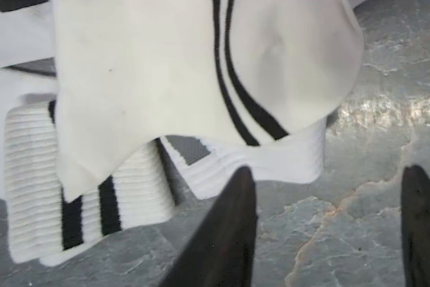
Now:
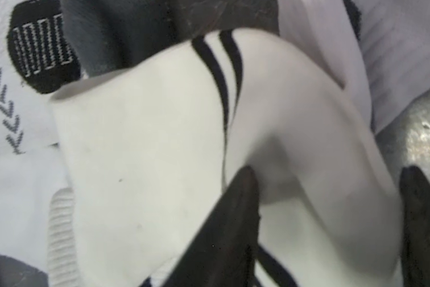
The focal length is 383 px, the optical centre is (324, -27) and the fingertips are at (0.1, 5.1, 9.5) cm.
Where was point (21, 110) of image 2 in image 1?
out of view
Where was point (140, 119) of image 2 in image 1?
[135, 14]
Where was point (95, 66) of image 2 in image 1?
out of view
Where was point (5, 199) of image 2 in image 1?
out of view
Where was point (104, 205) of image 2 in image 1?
[92, 93]
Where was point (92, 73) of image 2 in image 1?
out of view
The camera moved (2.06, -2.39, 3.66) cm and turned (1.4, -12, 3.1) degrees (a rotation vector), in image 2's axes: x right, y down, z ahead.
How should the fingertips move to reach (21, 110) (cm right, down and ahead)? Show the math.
In image 1: out of view, so can't triangulate
Depth ≈ 20.9 cm
Right of the camera ≈ -16.6 cm
Down from the camera ≈ 7.0 cm
Offset = (right, down, depth) − fingertips = (-16.6, 7.0, 20.9) − (0.1, 5.1, 9.5) = (-16.7, 1.9, 11.4) cm
Would the fingertips close on that exact spot? no
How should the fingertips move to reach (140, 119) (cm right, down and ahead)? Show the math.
In image 1: (135, 14)
Lens distortion: small
With the camera's turn undone = (135, 14) rotated by (-1.4, 12, -3.1) degrees = (229, 27)
Parallax in y = 27 − 119 = -92 px
Pixels from centre = 27 − (-27) = 54 px
Depth = (focal length × move down − pixels from centre × move ahead) / parallax = (383 × (-2.39) − 54 × 3.66) / (-92) = (-915.37 − 197.64) / (-92) = -1113.01 / (-92) = 12.1 cm
Right of the camera ≈ -5.8 cm
Down from the camera ≈ 4.3 cm
Offset = (right, down, depth) − fingertips = (-5.8, 4.3, 12.1) − (0.1, 5.1, 9.5) = (-5.9, -0.8, 2.6) cm
Would the fingertips close on that exact spot? no
